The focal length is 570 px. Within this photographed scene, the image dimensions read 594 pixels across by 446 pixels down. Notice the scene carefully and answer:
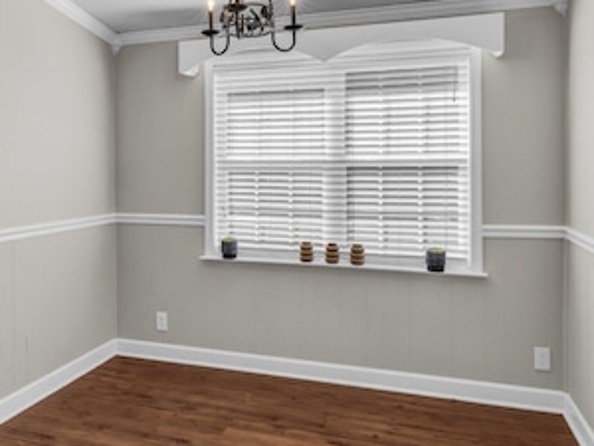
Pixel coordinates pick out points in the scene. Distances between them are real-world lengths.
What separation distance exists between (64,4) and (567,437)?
3787 mm

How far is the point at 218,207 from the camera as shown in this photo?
4080 mm

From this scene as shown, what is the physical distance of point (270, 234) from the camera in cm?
405

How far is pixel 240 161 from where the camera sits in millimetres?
4024

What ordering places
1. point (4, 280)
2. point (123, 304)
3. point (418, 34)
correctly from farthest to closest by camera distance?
1. point (123, 304)
2. point (418, 34)
3. point (4, 280)

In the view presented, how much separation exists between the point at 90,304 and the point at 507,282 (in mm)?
2719

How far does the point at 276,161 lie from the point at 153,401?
5.73 feet

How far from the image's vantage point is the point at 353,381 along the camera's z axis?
12.7 feet

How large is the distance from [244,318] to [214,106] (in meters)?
1.51

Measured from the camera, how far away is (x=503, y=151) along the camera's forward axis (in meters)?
3.58

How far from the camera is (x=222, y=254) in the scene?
4012mm

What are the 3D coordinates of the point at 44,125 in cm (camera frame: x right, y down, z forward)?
(-154, -59, 326)

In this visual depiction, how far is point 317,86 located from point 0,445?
2.81 meters

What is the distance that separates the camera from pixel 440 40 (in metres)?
3.54

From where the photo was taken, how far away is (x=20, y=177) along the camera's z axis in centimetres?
308

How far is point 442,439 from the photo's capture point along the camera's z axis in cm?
314

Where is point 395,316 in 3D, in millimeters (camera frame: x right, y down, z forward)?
(599, 575, 3770)

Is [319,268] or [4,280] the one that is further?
[319,268]

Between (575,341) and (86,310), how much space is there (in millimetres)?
2980

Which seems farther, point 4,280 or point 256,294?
point 256,294

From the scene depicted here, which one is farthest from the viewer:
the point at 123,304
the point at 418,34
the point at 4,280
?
the point at 123,304

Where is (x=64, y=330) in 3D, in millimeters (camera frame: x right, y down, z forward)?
(-1509, 679, 3589)
